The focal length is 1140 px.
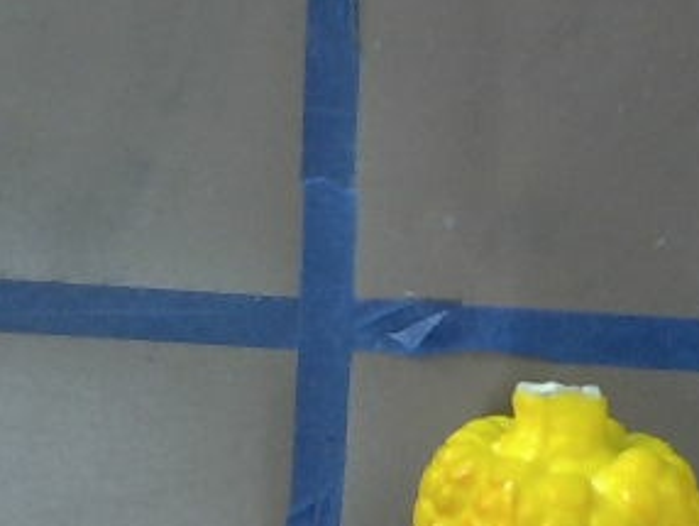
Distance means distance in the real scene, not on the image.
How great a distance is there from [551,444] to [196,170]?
3.26 inches

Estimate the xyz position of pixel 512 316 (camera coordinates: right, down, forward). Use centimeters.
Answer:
(3.0, 1.0, 20.8)

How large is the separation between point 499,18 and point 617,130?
29mm

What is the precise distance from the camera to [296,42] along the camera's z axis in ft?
0.683

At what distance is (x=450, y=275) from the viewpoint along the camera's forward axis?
0.685 feet

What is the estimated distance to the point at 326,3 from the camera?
0.679ft

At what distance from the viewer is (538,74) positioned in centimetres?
20.4

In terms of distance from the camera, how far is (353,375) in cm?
21.2

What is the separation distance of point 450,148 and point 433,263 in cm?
2.1

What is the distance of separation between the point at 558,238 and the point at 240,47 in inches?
2.64

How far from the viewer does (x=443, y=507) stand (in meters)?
0.178

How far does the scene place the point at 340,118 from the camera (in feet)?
0.684

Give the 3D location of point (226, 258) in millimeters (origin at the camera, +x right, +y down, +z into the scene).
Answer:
(-22, -1, 213)

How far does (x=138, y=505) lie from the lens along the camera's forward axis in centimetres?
21.9

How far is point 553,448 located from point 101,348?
0.292 ft

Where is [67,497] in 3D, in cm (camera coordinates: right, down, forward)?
(-5.3, 4.5, 22.0)

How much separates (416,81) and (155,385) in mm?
74

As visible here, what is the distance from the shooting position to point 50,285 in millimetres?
217
